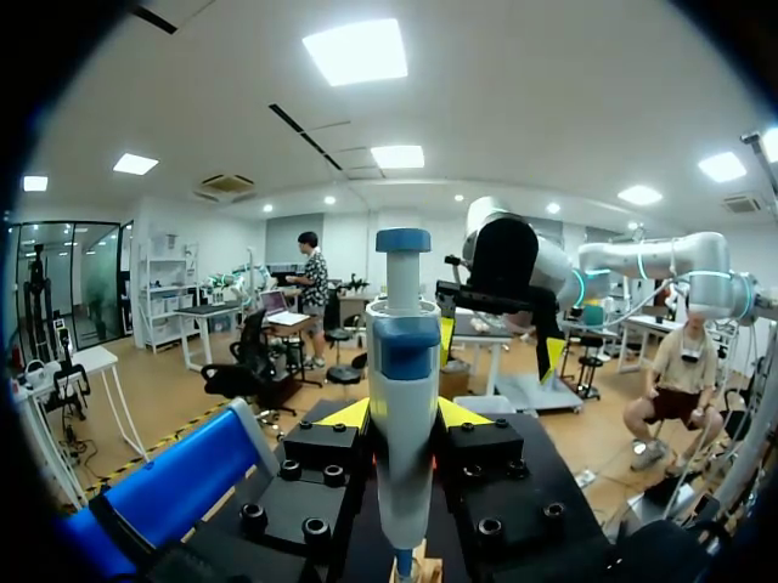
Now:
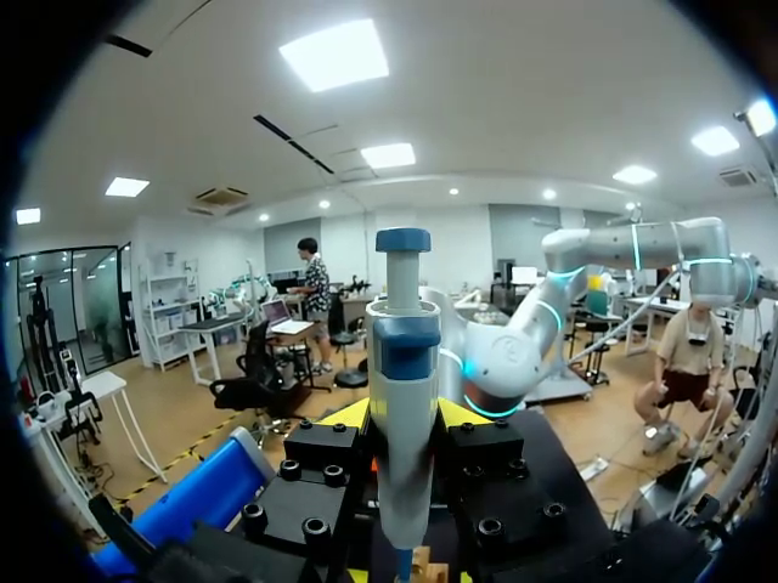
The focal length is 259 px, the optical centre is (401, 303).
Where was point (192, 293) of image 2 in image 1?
[190, 277]
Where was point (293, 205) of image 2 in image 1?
[298, 198]
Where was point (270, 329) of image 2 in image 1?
[266, 319]
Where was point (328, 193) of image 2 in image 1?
[334, 189]
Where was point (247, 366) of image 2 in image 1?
[240, 353]
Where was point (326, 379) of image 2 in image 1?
[318, 374]
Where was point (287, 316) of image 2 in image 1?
[284, 307]
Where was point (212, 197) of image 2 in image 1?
[218, 183]
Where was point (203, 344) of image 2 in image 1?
[197, 329]
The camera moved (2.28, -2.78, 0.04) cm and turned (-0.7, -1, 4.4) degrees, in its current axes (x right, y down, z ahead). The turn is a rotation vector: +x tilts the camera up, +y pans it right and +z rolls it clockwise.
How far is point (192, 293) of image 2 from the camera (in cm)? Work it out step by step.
In image 1: (190, 277)
Lens distortion: too large to triangulate
Depth by eye ≈ 358.3 cm
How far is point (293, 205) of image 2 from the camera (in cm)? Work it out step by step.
In image 1: (298, 198)
Lens distortion: too large to triangulate
Depth by eye ≈ 415.6 cm
